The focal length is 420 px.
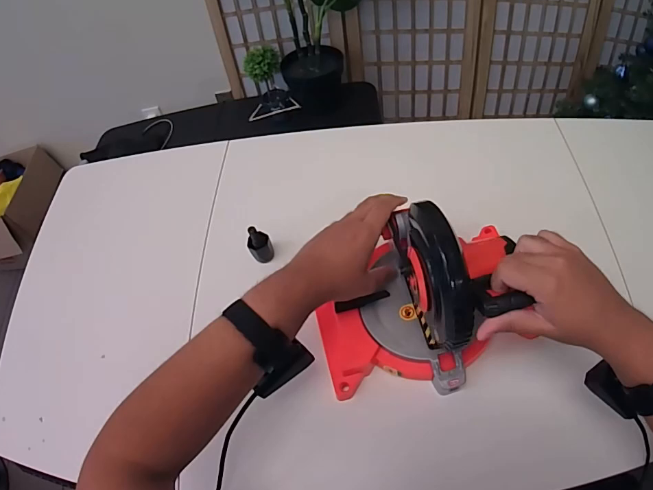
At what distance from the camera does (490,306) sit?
0.320 meters

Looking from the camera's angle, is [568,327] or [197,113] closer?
[568,327]

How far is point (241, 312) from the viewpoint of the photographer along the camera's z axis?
1.227 ft

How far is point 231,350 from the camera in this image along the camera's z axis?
343mm

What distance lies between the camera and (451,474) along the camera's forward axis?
41.3cm

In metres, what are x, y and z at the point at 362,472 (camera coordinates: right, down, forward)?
(0.035, 0.259, 0.429)

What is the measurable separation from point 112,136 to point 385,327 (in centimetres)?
133.2

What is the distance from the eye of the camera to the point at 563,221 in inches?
22.03

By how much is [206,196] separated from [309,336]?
1.018 feet

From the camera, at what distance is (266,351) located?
0.368m

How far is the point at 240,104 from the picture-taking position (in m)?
1.344

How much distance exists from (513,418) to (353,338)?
211 millimetres

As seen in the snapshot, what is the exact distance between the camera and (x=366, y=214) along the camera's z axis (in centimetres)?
44.4

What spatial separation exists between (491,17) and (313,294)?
1.100 metres

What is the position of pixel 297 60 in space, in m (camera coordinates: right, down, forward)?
(-0.094, -0.525, 1.125)

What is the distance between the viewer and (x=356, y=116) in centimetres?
131.8

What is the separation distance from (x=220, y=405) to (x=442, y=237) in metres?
0.237

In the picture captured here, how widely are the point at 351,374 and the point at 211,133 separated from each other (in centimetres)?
97.0

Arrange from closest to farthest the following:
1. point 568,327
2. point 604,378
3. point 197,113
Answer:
point 568,327 → point 604,378 → point 197,113

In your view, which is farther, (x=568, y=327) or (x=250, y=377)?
(x=250, y=377)

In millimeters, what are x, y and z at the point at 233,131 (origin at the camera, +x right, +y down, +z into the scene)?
(-280, -332, 1196)

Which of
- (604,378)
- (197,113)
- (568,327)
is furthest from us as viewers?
(197,113)
